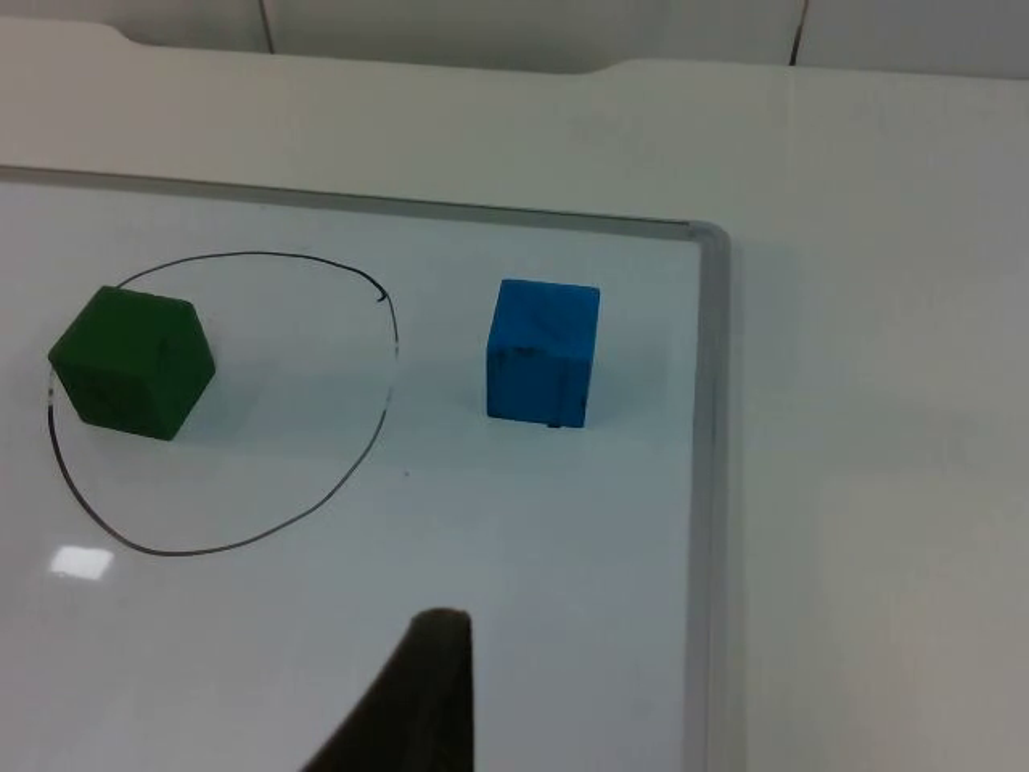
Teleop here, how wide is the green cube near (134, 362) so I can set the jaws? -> Something like 7.3 centimeters.
